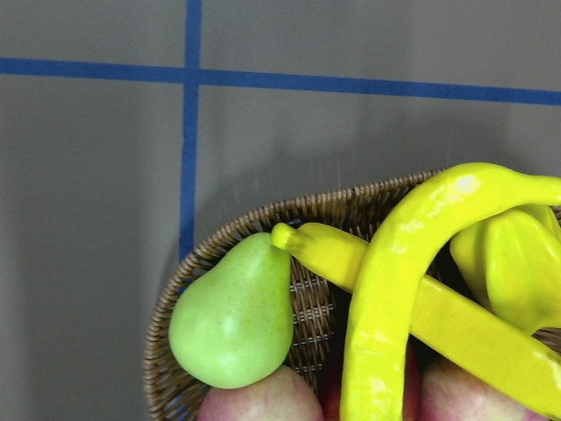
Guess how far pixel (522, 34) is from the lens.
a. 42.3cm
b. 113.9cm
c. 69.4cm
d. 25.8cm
d.

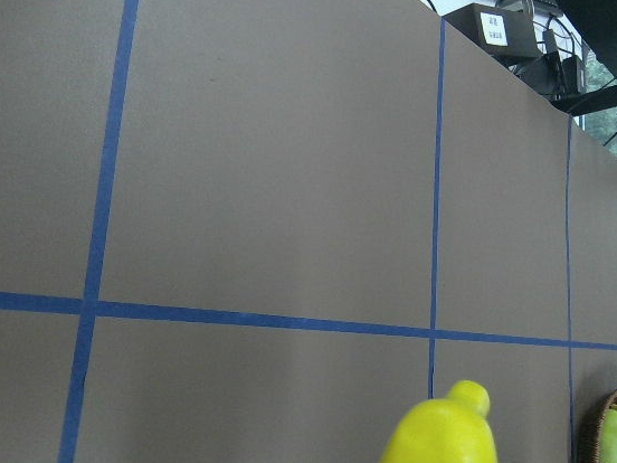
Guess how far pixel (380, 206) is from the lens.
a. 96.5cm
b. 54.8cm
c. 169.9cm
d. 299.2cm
b.

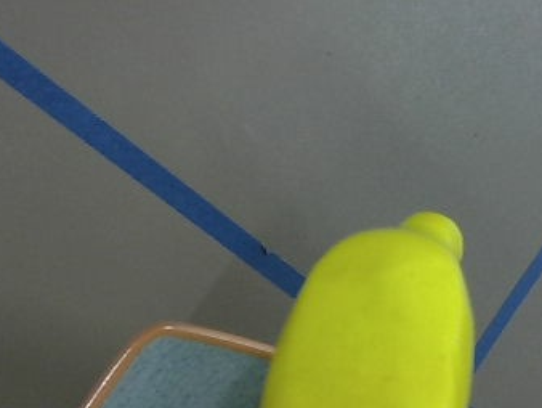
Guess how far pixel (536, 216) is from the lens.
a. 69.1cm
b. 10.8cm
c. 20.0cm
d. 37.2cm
d.

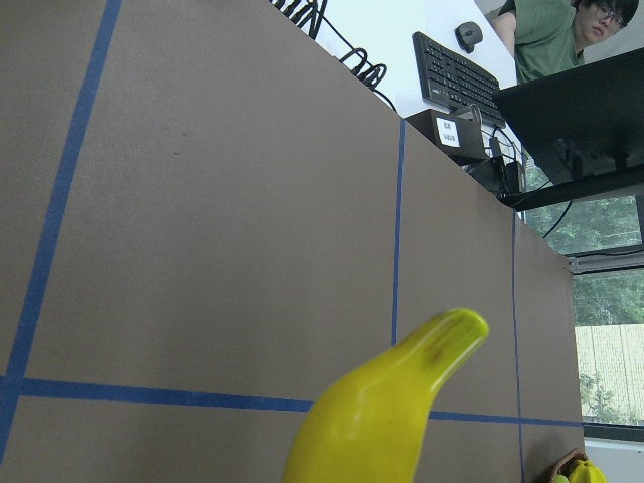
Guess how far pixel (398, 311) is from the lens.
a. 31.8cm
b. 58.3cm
b.

